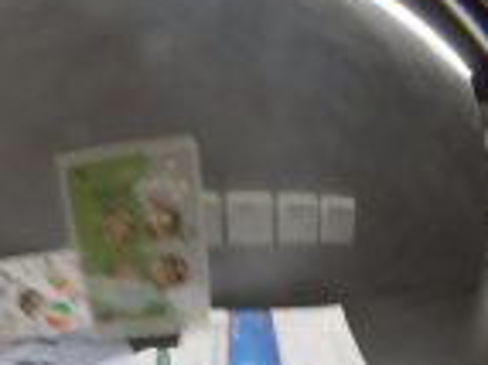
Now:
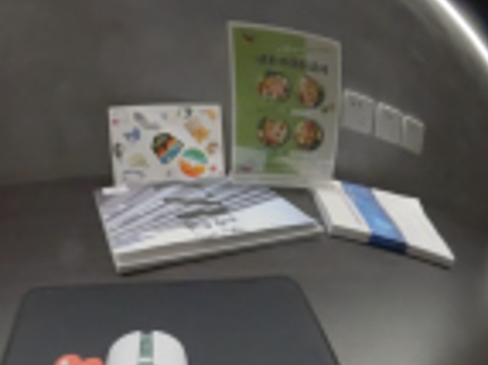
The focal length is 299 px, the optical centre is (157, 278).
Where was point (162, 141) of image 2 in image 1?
[26, 296]
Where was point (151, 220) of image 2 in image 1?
out of view
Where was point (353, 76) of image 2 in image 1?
[241, 174]
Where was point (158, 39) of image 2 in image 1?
[16, 186]
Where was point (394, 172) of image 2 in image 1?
[314, 275]
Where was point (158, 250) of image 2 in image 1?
out of view
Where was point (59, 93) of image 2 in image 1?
out of view
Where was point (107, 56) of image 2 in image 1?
out of view
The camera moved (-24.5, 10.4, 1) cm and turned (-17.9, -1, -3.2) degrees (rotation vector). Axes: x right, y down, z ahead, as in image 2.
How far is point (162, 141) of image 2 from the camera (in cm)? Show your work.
Match in image 1: (26, 296)
Lens distortion: too large to triangulate
Depth by eye ≈ 50.4 cm
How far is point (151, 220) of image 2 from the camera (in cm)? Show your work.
Match in image 1: out of view, so can't triangulate
Depth by eye ≈ 40.6 cm
